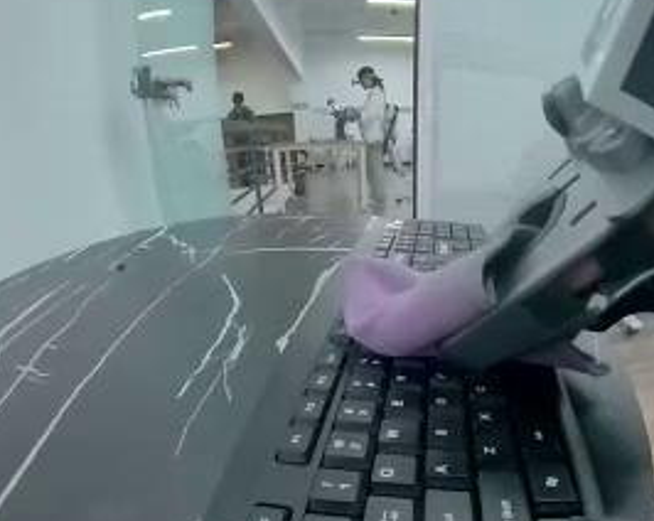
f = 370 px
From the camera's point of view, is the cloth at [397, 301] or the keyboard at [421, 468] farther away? the cloth
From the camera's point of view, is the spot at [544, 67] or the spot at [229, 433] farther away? the spot at [544, 67]
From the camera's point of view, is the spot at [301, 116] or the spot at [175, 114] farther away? the spot at [301, 116]
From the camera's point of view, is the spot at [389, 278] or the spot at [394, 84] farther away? the spot at [394, 84]
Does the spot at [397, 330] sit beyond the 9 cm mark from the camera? yes
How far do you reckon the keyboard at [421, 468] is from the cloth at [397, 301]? 7.8 cm
